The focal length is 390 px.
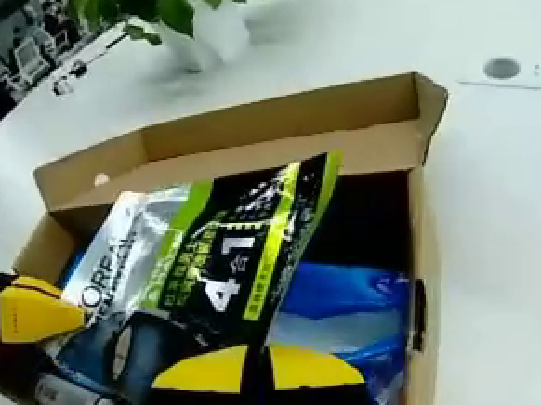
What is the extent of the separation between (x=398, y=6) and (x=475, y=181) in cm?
37.9

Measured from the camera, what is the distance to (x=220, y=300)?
14.0cm

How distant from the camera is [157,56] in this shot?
2.671 ft

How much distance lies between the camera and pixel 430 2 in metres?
0.49

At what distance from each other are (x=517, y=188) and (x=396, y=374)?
0.17 meters

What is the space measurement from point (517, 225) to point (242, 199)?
0.612 feet

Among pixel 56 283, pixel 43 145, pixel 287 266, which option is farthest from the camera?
pixel 43 145

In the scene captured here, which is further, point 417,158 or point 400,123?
point 400,123

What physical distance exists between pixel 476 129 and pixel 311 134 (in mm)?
147

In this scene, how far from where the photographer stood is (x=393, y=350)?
15.2 centimetres

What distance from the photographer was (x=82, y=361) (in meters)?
0.17

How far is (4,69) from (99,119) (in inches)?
224.90

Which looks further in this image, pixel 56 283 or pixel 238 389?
pixel 56 283

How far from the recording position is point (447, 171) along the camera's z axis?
280 mm

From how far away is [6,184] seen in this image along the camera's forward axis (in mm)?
697

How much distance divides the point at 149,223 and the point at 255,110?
199 mm

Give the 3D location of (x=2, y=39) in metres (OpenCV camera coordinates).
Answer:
(-4.098, -2.428, 4.591)

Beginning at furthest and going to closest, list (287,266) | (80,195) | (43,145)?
(43,145), (80,195), (287,266)

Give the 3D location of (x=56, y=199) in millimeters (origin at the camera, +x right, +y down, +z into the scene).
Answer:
(-188, 0, 310)

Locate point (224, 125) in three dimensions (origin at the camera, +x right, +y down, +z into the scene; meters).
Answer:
(-0.045, -0.075, 0.374)

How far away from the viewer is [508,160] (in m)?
0.26

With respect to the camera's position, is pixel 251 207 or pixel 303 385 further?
pixel 251 207

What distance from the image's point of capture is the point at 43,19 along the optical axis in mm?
4865
